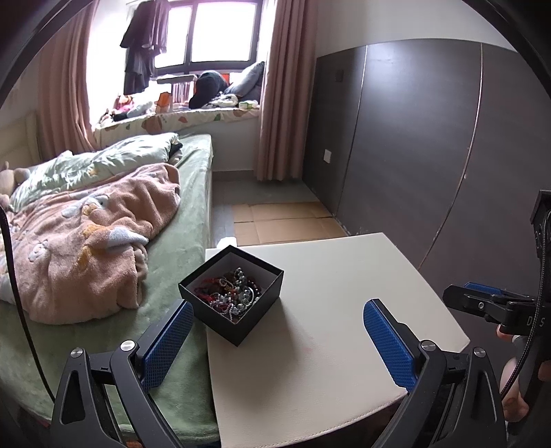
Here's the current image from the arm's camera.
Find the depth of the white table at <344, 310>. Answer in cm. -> 32.7
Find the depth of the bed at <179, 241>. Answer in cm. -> 42.7
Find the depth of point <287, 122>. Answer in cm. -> 149.7
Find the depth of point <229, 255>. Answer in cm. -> 34.4
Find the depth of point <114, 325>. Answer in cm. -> 24.3
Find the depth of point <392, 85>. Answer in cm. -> 70.4
